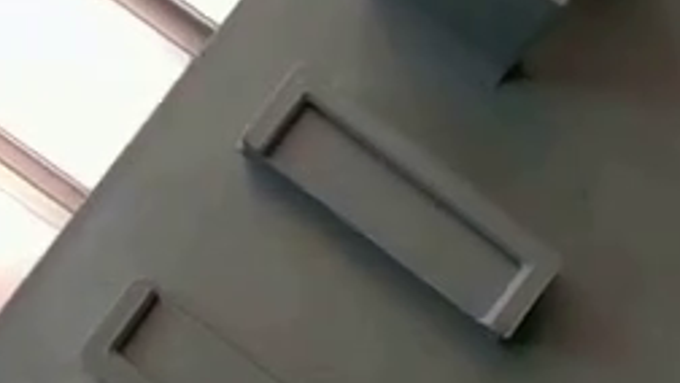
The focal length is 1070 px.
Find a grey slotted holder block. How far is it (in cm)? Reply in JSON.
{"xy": [335, 155], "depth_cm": 18.7}
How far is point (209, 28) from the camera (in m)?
0.20
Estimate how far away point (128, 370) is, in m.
0.18
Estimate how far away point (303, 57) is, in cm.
19.6
